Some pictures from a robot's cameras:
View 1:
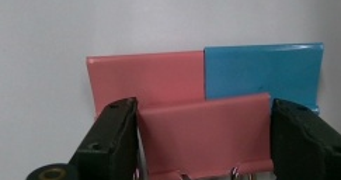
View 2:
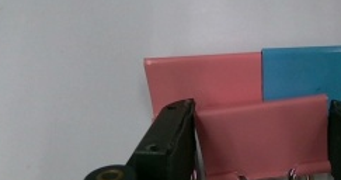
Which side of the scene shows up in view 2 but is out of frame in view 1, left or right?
Left

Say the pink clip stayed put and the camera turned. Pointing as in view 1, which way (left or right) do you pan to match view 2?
Left

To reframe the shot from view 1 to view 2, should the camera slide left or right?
Left

